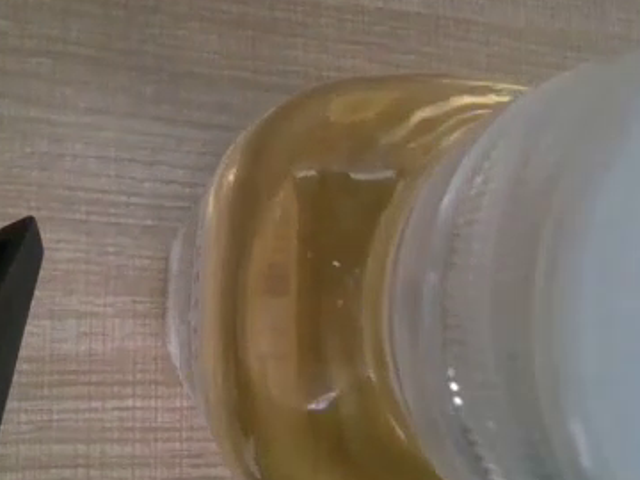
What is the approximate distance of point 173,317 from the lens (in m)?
0.204

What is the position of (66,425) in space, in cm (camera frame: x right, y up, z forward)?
(-8.6, -6.4, 18.4)

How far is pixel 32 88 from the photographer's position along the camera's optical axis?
19.9cm

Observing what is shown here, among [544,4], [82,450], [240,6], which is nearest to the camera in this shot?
[82,450]

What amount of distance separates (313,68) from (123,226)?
10.2cm

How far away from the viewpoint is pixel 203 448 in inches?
7.88

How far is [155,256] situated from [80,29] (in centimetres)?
9.1

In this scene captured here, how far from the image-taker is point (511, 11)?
286 millimetres

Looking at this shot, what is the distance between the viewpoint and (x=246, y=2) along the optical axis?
238 millimetres

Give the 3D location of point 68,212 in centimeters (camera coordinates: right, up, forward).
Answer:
(-9.0, 1.0, 19.6)

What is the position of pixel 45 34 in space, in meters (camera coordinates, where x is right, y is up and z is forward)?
(-0.102, 0.077, 0.204)

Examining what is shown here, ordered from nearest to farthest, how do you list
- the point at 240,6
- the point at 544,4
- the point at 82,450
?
the point at 82,450 → the point at 240,6 → the point at 544,4

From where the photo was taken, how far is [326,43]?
0.811ft

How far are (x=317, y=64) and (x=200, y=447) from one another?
158 mm

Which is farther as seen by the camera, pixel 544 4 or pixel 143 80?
pixel 544 4

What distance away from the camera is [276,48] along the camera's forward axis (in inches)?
9.39

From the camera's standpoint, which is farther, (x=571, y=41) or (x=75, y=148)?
(x=571, y=41)

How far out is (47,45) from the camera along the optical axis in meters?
0.204

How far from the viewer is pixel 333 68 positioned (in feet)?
0.808

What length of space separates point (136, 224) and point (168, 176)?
22 millimetres

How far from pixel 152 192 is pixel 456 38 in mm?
154

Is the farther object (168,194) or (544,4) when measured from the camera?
(544,4)

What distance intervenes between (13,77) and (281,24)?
0.109 m
